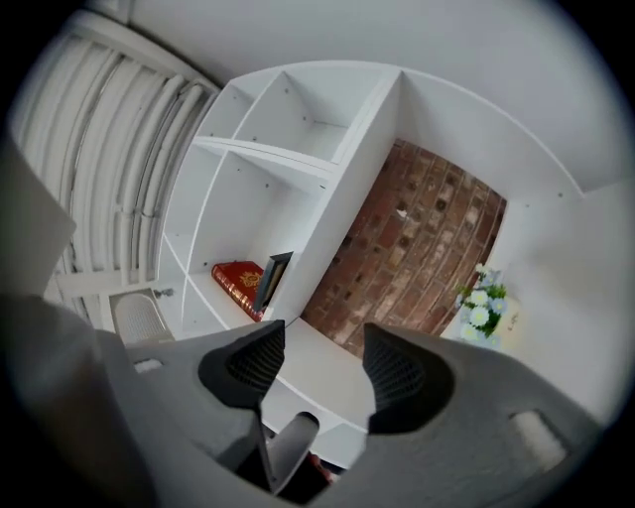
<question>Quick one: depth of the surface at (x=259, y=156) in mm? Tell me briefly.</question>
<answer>Roughly 276 mm from the viewpoint.</answer>
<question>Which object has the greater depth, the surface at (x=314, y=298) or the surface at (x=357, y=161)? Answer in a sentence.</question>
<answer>The surface at (x=314, y=298) is further.</answer>
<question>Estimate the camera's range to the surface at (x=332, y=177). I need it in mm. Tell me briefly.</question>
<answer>Somewhere near 224 mm.</answer>
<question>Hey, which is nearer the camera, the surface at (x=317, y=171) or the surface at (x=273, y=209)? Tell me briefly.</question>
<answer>The surface at (x=317, y=171), by the look of it.</answer>
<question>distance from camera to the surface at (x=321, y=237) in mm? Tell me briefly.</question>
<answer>Approximately 287 mm.</answer>
